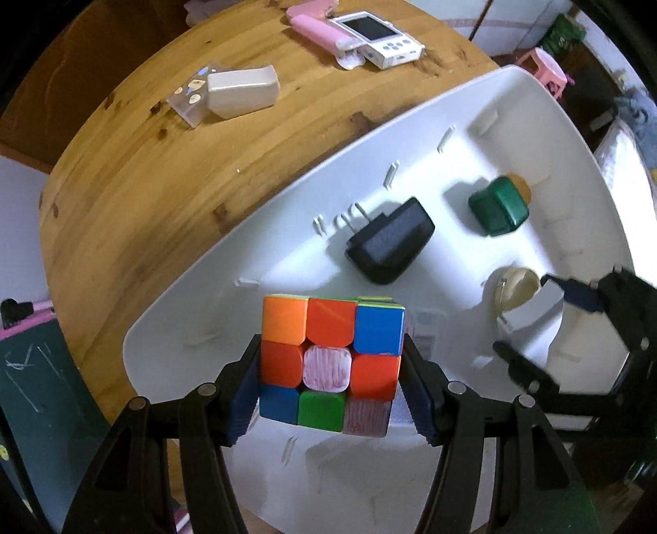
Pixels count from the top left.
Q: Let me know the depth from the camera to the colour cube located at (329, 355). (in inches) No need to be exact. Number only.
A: 4
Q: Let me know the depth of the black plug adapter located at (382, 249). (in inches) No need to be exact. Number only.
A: 6
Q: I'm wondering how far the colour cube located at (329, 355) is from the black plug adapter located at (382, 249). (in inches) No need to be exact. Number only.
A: 3
